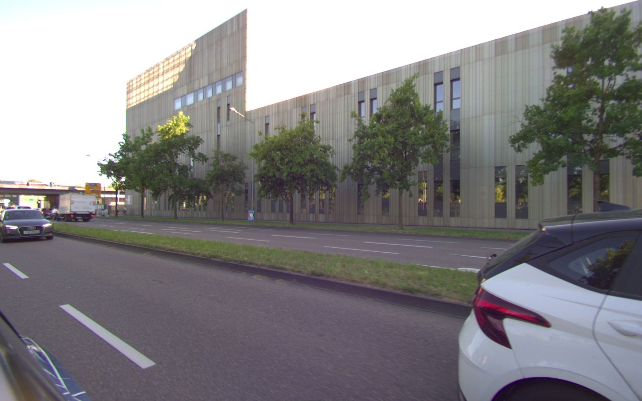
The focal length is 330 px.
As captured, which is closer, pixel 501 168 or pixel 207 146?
pixel 501 168

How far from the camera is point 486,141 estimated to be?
24.6 metres

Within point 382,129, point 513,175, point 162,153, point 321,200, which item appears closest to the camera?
point 382,129

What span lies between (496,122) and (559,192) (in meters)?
6.23

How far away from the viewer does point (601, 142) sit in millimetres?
17007

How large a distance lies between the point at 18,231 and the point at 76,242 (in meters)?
2.83

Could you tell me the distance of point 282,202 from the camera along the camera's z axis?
38557 mm

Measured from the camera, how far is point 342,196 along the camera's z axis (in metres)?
32.9

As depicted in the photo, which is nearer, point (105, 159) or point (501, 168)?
point (501, 168)

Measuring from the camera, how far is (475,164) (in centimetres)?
2498

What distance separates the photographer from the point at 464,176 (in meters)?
25.5

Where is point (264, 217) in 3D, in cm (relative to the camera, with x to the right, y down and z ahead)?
(-620, 210, 4039)

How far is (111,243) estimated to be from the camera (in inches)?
481

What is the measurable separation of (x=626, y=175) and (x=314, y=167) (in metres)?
19.2

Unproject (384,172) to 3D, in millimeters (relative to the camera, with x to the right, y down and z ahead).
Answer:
(4418, -1691, 21573)

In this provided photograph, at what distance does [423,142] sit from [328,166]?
317 inches

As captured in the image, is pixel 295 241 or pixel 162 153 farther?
pixel 162 153

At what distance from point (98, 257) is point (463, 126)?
2477cm

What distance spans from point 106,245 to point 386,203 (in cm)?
2242

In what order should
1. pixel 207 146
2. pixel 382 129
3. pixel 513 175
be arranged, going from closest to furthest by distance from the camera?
1. pixel 382 129
2. pixel 513 175
3. pixel 207 146

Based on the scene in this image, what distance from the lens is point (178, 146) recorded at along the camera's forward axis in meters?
37.6

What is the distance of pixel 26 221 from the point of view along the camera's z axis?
50.7 ft

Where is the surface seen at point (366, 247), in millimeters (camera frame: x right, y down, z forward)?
(1891, 1740, 12368)
